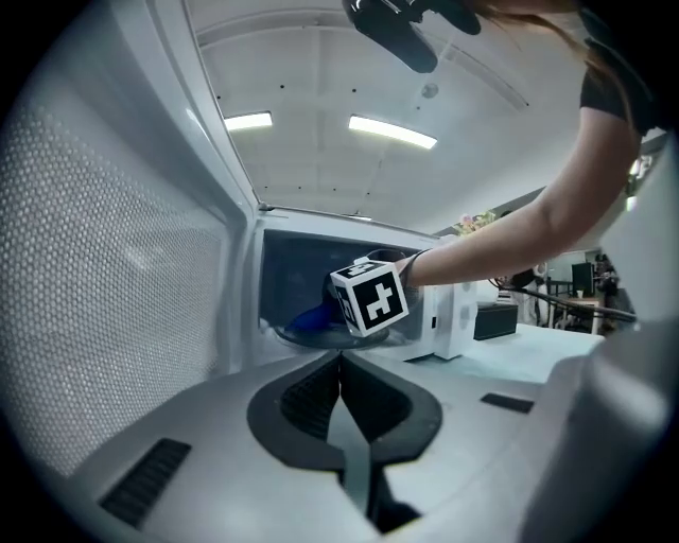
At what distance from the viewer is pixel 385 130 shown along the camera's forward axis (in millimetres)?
1649

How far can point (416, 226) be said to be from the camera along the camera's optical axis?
439.5 centimetres

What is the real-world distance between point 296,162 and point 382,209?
322.7 cm

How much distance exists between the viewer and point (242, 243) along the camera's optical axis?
0.153 meters

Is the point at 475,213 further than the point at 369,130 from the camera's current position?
Yes

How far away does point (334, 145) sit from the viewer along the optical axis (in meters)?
2.948

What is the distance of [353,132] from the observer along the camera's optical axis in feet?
8.393

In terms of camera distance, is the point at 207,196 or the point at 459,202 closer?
the point at 207,196

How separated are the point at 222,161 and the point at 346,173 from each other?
4.590 meters

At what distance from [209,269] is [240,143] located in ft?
14.153

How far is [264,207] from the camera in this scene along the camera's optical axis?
0.666 feet

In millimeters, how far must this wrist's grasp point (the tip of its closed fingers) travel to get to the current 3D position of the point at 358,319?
56

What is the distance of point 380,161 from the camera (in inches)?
133.12

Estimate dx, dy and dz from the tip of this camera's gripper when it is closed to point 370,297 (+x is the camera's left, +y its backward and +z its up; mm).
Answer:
(-25, -58, 26)

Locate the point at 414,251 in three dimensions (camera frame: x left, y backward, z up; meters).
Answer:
(-0.143, -0.290, 0.038)

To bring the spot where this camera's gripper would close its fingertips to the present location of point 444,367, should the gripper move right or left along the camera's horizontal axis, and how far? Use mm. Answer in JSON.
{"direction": "right", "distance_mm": 190}

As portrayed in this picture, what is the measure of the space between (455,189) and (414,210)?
1.580 m

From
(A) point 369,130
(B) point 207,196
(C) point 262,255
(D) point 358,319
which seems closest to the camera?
(B) point 207,196

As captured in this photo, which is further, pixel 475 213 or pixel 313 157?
pixel 313 157

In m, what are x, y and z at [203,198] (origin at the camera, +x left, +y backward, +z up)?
(0.095, -0.086, 0.051)

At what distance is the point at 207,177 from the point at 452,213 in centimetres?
412.8

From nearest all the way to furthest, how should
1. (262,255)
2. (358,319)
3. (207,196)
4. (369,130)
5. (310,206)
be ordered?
(207,196)
(358,319)
(262,255)
(369,130)
(310,206)

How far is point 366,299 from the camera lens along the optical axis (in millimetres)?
167

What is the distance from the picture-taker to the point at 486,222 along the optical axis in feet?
1.351

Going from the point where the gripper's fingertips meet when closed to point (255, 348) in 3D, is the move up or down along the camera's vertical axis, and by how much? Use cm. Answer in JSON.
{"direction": "down", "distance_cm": 5.0}

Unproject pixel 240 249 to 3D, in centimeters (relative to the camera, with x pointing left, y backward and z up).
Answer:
(10.3, -15.0, 2.3)

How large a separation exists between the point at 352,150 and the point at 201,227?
4021 millimetres
